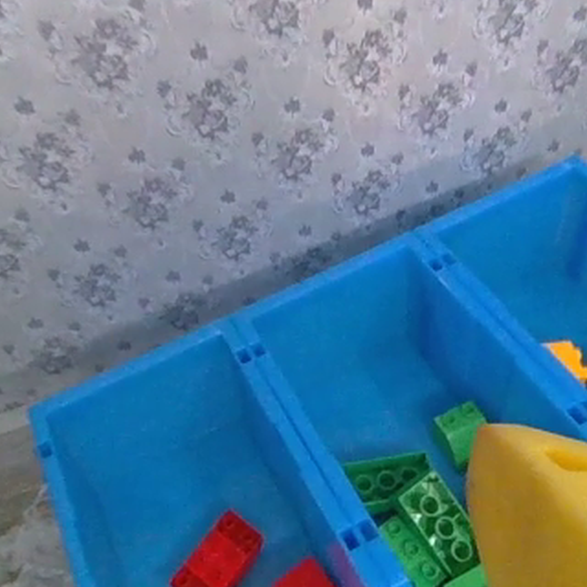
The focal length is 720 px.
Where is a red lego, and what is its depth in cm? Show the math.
Position in the image: (221, 562)
Endpoints: (199, 549), (239, 580)
Size in the image = √((239 − 199)² + (580 − 549)²) = 51 px
Real size ≈ 3.3 cm
Depth = focal length × real size ÷ size in the image = 720 × 3.3 ÷ 51 = 46.6 cm
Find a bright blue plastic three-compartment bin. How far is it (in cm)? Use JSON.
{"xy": [131, 426], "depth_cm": 51.8}
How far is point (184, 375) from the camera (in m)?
0.508
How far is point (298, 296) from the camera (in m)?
0.512
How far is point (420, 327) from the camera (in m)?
0.562
